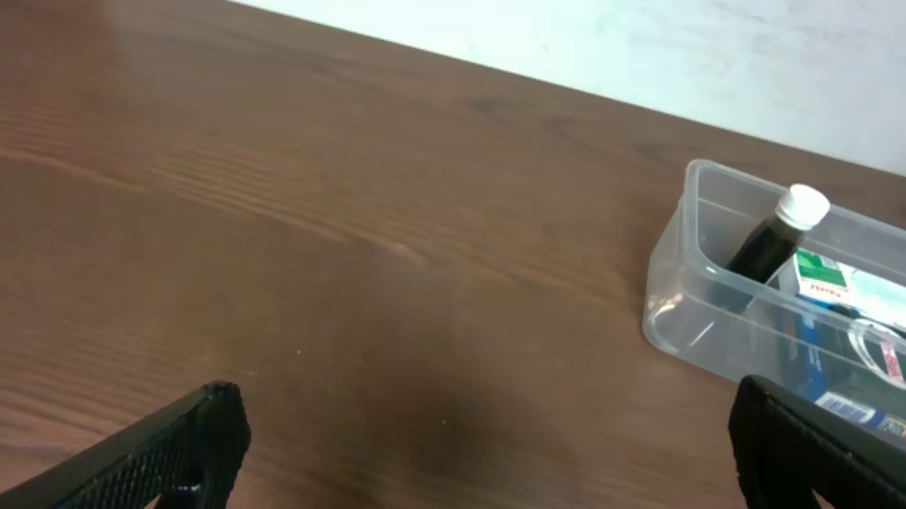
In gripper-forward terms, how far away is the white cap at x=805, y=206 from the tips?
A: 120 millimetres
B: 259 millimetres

B: 259 millimetres

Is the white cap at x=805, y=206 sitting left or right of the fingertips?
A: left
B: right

B: right

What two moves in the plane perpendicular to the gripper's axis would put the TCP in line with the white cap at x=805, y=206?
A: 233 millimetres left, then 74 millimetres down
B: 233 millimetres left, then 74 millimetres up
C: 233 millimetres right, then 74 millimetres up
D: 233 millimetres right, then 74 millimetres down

D: 233 millimetres right, then 74 millimetres down

